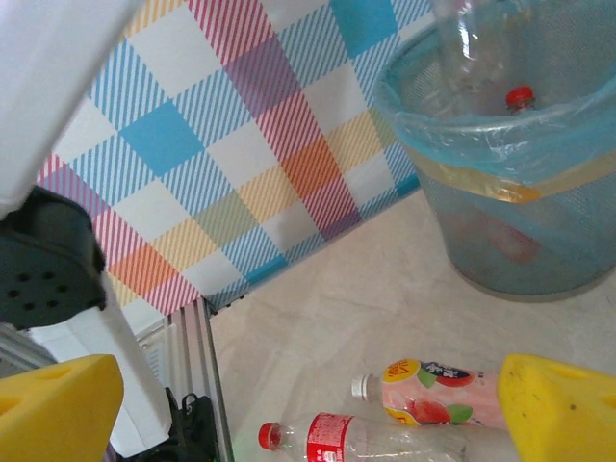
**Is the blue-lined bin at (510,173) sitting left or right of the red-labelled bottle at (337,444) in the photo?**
right

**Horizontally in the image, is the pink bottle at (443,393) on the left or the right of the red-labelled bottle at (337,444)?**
right

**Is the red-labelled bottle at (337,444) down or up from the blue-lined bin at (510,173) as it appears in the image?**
down

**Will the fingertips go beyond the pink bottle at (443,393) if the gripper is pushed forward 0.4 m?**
yes

